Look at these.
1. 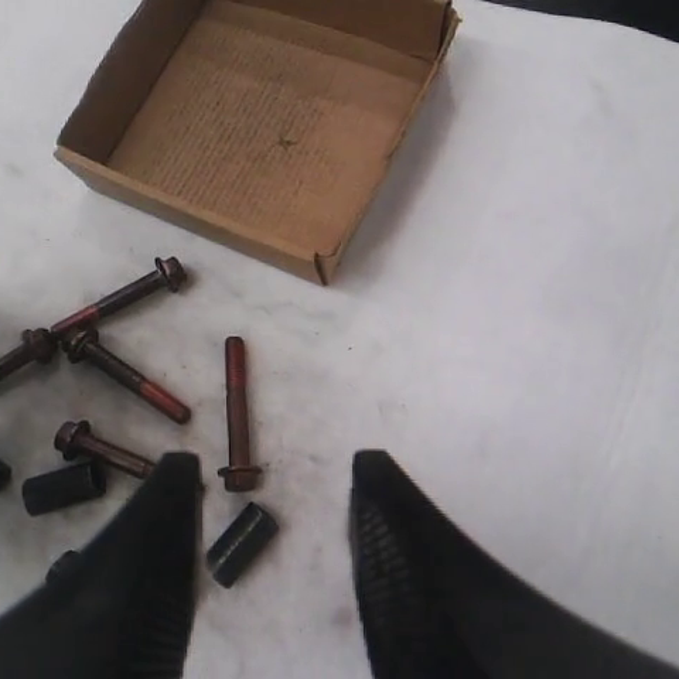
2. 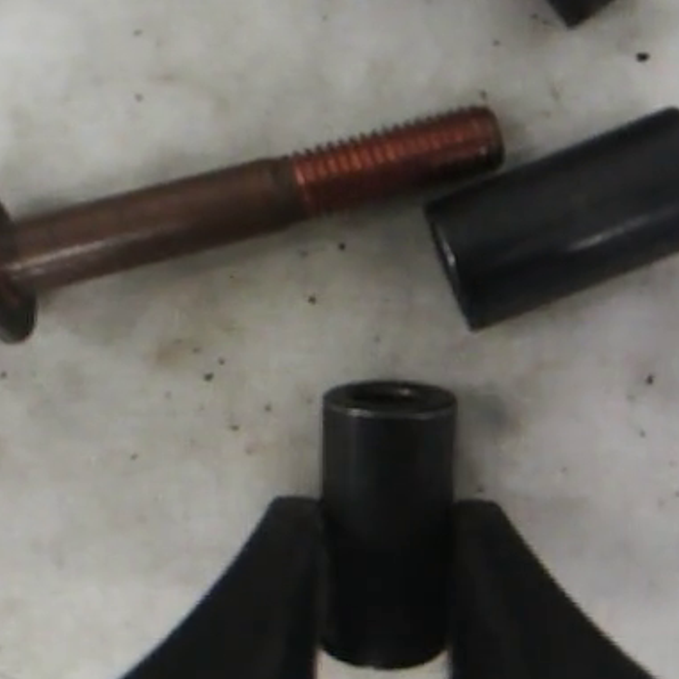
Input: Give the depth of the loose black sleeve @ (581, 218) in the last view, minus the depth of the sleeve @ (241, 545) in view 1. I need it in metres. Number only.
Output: -0.200
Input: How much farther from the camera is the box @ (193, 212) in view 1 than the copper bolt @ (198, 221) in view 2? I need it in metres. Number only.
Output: 0.223
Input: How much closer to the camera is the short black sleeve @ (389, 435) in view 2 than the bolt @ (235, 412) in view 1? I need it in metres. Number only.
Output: 0.224
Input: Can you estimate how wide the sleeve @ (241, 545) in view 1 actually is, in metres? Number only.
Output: 0.017
